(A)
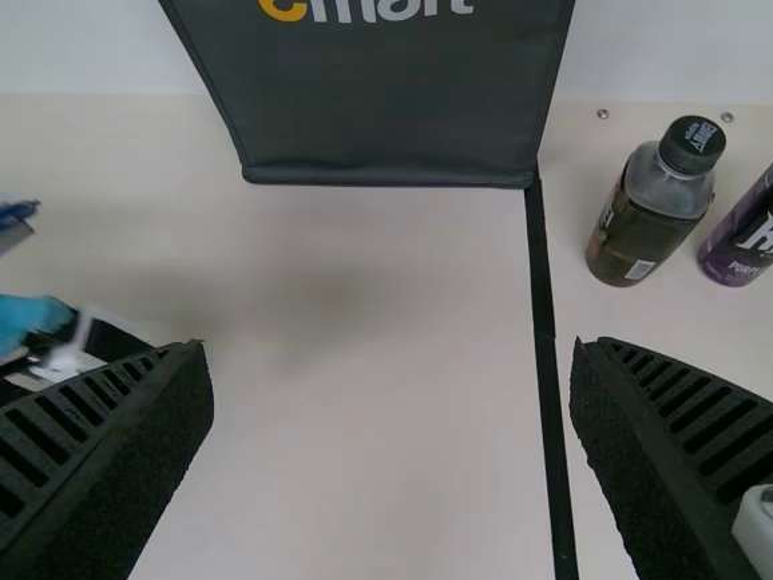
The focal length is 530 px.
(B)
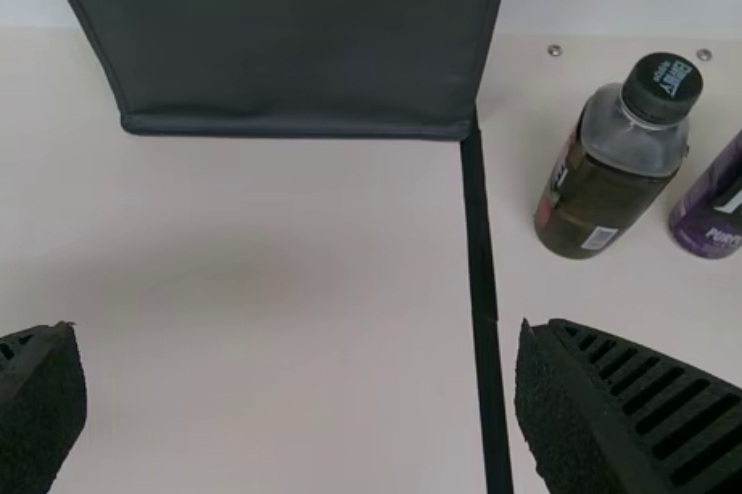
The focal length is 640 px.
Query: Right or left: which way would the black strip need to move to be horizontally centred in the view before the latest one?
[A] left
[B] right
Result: [A]
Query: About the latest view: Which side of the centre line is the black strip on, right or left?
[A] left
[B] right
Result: [B]
